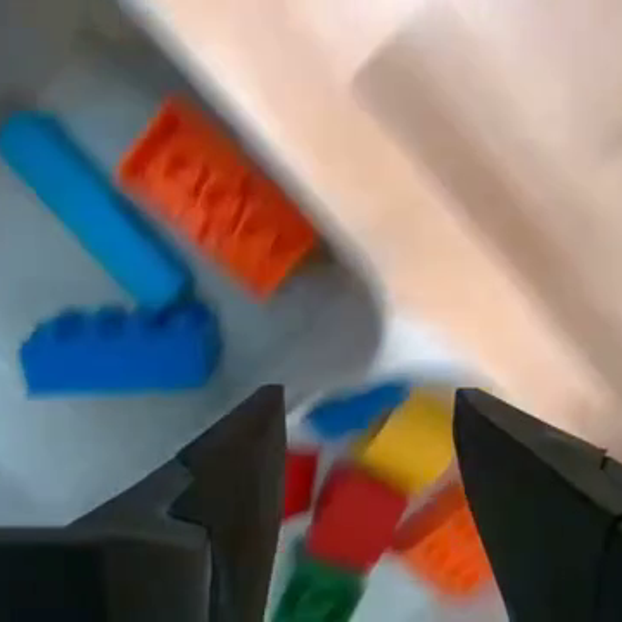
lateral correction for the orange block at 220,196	4 cm left
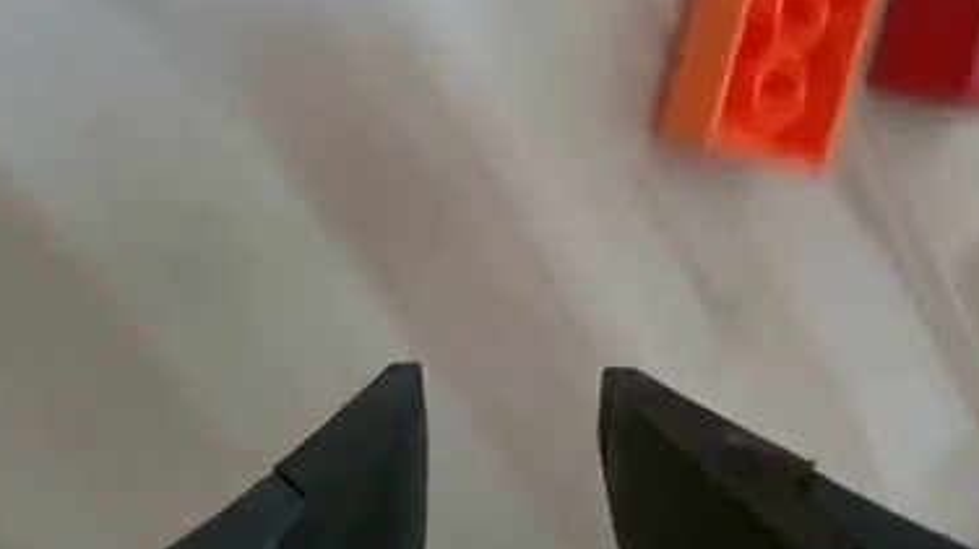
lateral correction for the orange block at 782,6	6 cm right
